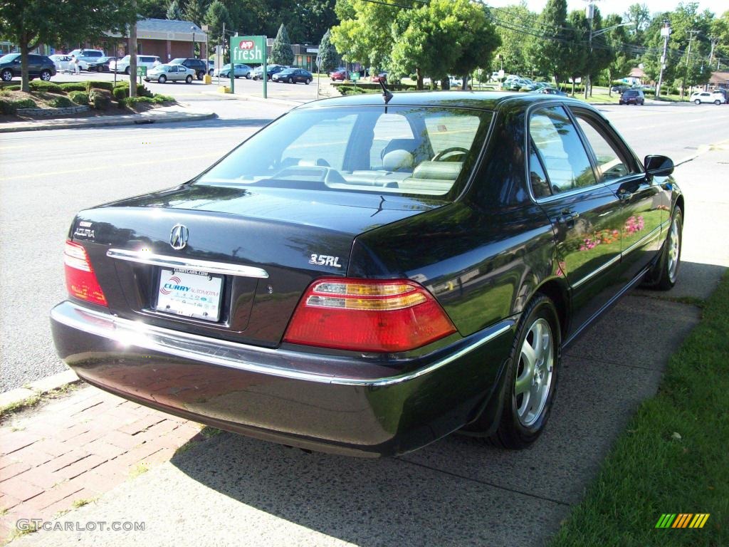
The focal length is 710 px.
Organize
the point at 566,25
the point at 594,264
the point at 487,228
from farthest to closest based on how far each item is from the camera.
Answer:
1. the point at 566,25
2. the point at 594,264
3. the point at 487,228

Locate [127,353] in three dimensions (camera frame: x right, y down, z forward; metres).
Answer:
(-0.95, 0.32, 2.87)

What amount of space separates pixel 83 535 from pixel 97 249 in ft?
3.76

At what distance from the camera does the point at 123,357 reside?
9.48ft

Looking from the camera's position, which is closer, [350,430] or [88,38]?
[350,430]

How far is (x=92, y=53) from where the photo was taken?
66125 millimetres

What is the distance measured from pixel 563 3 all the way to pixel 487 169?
6520 centimetres

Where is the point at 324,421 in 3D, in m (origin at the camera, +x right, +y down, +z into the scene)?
(-0.14, 0.52, 2.51)

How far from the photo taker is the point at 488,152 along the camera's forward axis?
129 inches

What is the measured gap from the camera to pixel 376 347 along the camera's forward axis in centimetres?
248

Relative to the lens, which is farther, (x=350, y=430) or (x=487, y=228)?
(x=487, y=228)

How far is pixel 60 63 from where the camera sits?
209 ft

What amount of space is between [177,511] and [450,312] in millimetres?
1362

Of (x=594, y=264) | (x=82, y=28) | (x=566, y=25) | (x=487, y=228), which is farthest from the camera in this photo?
(x=566, y=25)

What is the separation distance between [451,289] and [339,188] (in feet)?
3.12

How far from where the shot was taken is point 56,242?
740cm

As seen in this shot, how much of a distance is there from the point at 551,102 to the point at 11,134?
2162 centimetres

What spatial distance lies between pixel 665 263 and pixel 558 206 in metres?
2.79

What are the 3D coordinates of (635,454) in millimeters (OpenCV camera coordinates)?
(1227, 821, 3234)

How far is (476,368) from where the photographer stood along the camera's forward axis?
9.14 feet

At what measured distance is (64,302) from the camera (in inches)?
130

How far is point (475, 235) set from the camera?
9.52ft

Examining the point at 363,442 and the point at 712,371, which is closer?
the point at 363,442
